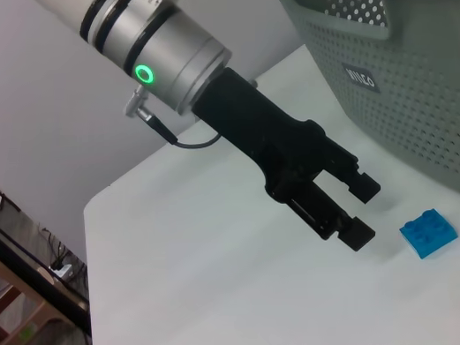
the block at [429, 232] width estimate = 3 centimeters
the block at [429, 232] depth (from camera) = 39 centimeters
